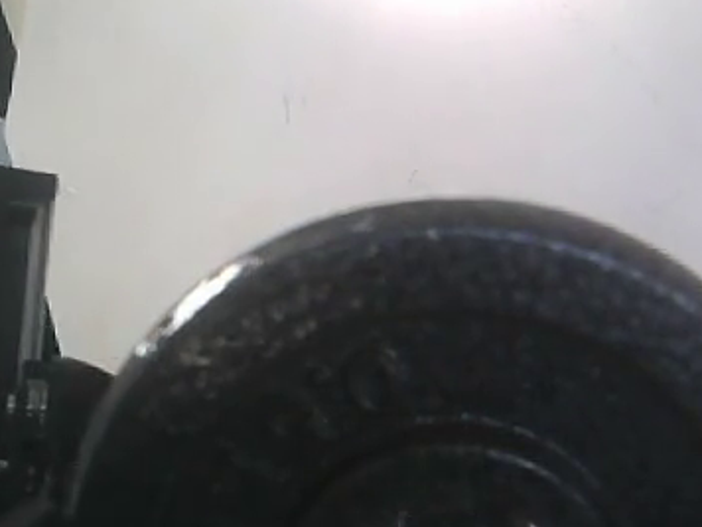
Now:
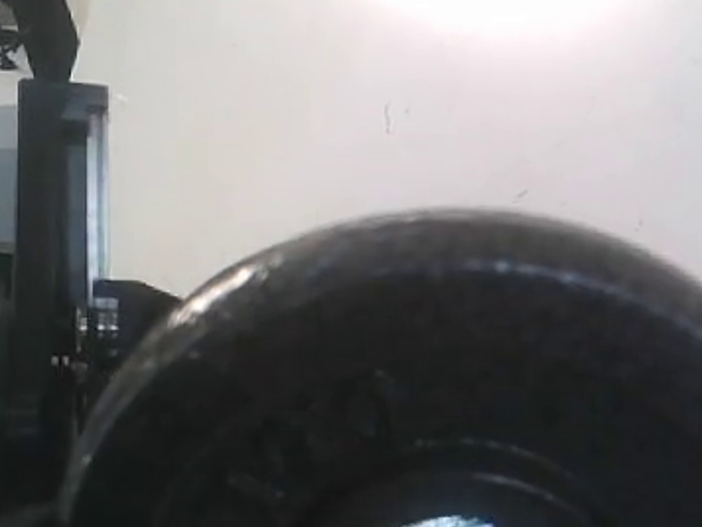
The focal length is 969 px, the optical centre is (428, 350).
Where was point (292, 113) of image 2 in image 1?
[204, 110]
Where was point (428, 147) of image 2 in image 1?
[327, 134]
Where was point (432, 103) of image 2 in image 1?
[328, 88]
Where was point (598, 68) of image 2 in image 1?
[476, 36]
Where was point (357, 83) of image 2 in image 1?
[260, 74]
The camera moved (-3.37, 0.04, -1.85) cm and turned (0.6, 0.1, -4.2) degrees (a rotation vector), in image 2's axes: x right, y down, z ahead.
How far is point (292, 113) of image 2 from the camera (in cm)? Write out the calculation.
Match in image 1: (204, 110)
Lens distortion: small
Corrected for the turn = (204, 110) rotated by (-0.6, -0.1, 4.2) degrees = (221, 105)
Disparity in x = 221 − 292 = -71 px
Pixels from centre = 221 − 428 = -207 px
Depth = (focal length × move right − pixels from centre × move ahead) ÷ disparity = (969 × (-3.37) − (-207) × (-1.85)) ÷ (-71) = (-3265.53 − 382.95) ÷ (-71) = -3648.48 ÷ (-71) = 51.4 cm
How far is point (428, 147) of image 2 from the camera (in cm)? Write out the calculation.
Match in image 1: (327, 134)
Lens distortion: small
Corrected for the turn = (327, 134) rotated by (-0.6, -0.1, 4.2) degrees = (341, 138)
Disparity in x = 341 − 428 = -87 px
Pixels from centre = 341 − 428 = -87 px
Depth = (focal length × move right − pixels from centre × move ahead) ÷ disparity = (969 × (-3.37) − (-87) × (-1.85)) ÷ (-87) = (-3265.53 − 160.95) ÷ (-87) = -3426.48 ÷ (-87) = 39.4 cm
